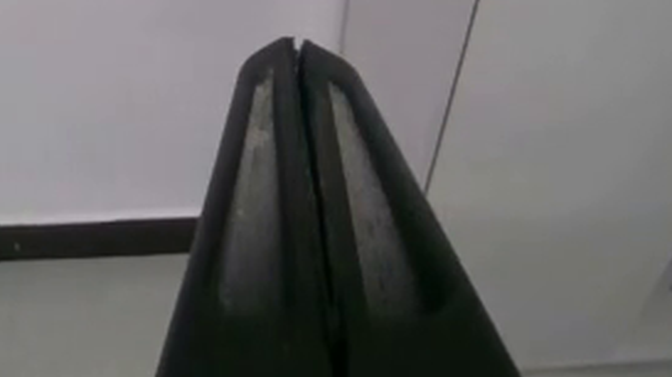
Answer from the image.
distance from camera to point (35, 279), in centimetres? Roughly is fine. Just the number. 81
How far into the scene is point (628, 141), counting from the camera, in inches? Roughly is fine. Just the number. 20
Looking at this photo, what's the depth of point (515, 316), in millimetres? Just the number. 653
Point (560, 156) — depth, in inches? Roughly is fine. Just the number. 20
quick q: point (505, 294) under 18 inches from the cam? no
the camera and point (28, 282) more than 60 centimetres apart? yes
